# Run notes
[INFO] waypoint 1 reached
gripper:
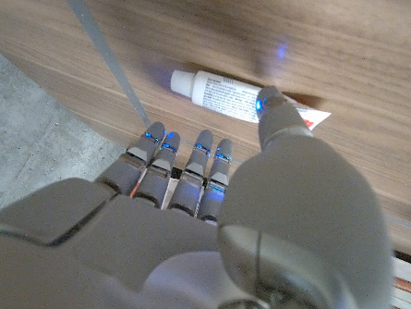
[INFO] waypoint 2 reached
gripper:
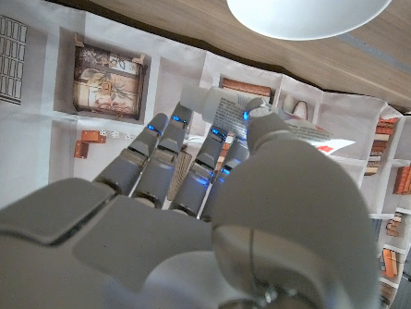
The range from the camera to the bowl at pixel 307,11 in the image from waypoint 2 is 22.8 cm.
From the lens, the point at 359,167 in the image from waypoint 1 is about 20.9 cm away.
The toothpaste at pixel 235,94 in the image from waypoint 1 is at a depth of 15.4 cm.
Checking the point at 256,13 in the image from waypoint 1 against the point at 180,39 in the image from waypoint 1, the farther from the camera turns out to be the point at 180,39 in the image from waypoint 1.
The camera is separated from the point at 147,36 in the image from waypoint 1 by 15.8 cm.
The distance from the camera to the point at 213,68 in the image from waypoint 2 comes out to 48.4 cm.
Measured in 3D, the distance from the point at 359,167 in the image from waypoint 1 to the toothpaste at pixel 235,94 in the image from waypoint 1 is 15.6 cm.
